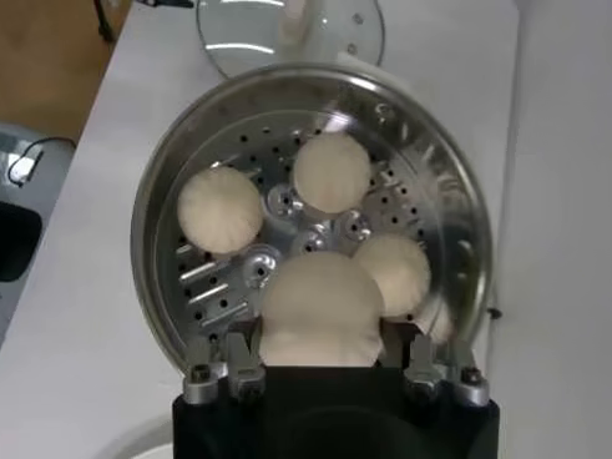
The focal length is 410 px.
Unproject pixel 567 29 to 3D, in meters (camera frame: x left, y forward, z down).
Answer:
(-0.376, 0.596, -0.287)

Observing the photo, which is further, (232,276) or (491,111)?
(491,111)

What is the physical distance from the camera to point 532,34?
679 millimetres

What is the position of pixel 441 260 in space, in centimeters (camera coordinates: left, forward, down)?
(-12.8, 38.9, 2.9)

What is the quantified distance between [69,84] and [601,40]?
1.378m

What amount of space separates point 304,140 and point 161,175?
0.150 metres

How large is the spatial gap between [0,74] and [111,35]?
1.160 ft

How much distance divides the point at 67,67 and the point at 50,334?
1151 millimetres

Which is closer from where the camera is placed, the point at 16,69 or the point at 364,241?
the point at 364,241

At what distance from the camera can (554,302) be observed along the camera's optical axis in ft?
1.597

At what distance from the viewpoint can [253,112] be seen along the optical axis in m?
0.400

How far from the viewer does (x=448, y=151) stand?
369 mm

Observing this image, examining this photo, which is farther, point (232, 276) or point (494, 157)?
point (494, 157)

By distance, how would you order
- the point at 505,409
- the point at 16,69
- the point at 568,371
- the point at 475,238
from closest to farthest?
the point at 475,238 → the point at 568,371 → the point at 505,409 → the point at 16,69

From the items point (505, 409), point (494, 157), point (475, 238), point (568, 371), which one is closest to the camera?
point (475, 238)

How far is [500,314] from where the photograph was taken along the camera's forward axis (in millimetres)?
570

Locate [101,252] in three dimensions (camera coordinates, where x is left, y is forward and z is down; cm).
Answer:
(24.9, 49.8, 2.8)

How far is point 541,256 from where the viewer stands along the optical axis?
1.737 ft

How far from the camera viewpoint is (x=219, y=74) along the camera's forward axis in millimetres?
584

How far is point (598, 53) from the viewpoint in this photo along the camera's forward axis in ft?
1.718

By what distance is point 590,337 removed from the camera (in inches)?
16.67

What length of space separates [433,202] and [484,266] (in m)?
0.083

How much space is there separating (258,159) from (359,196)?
0.104 metres
